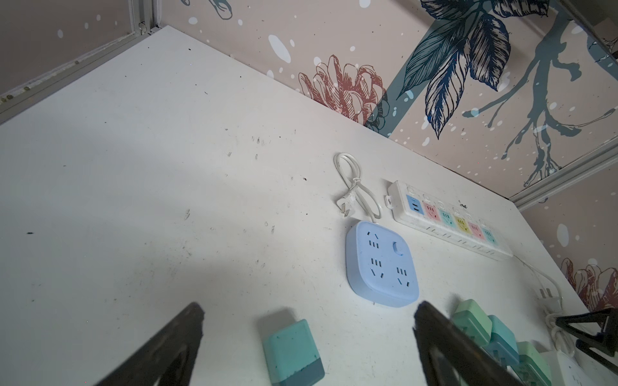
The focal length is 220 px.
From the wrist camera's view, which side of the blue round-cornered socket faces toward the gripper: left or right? Left.
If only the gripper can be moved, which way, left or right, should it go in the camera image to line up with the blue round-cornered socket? Right.
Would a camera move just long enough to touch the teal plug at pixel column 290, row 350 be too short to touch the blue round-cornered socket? Yes.
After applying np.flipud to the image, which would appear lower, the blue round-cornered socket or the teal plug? The blue round-cornered socket.
